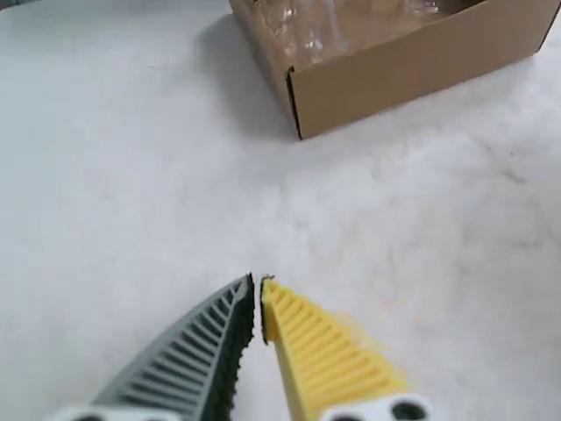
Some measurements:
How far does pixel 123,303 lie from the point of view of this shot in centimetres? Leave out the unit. 19.6
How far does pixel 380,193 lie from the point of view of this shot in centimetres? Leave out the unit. 20.7
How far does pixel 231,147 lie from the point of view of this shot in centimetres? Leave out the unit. 23.9
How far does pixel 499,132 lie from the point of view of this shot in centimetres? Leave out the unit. 21.5
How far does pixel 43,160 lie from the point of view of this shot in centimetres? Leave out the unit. 25.7
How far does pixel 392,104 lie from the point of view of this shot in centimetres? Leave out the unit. 23.1
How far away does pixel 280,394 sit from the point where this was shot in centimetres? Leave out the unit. 16.4
